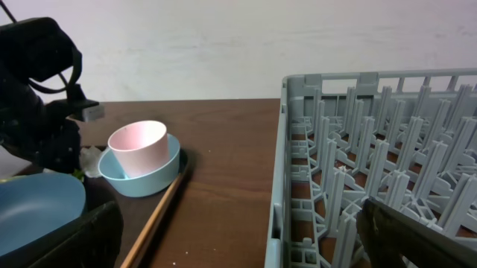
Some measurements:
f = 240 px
[INFO] the light-blue bowl near 144,185 distance (gripper tips) (inches): 10.3
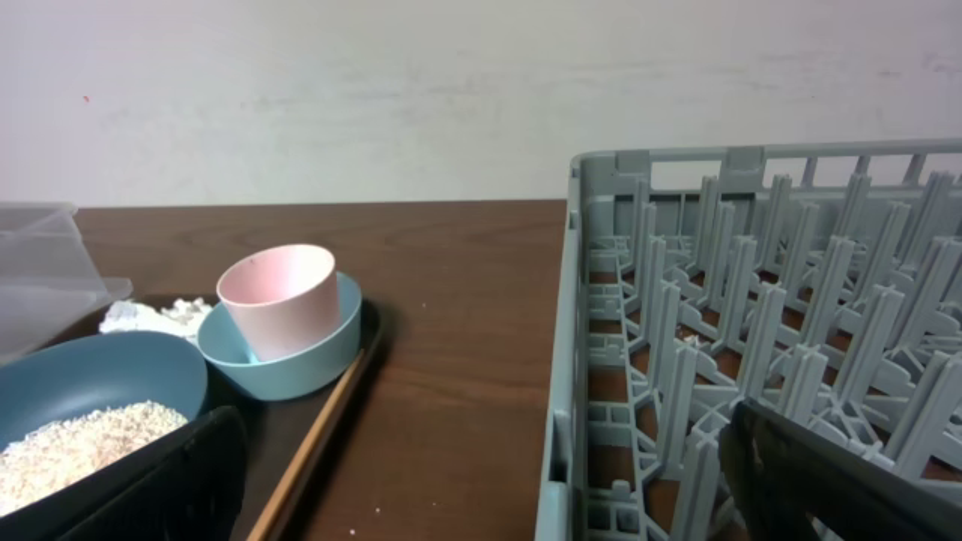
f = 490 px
[INFO] the brown tray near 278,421 distance (gripper tips) (inches): 10.8
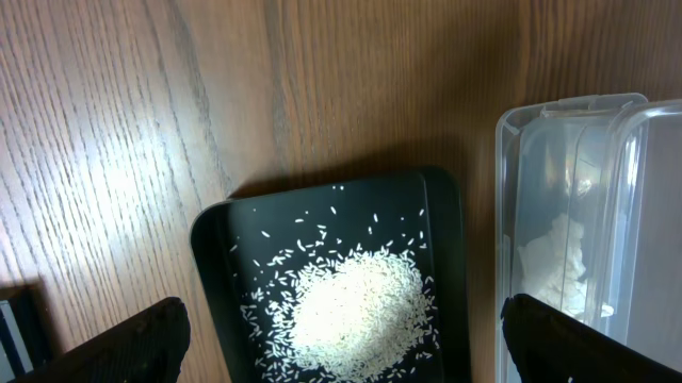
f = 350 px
[INFO] the black tray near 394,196 distance (gripper tips) (inches): 7.6
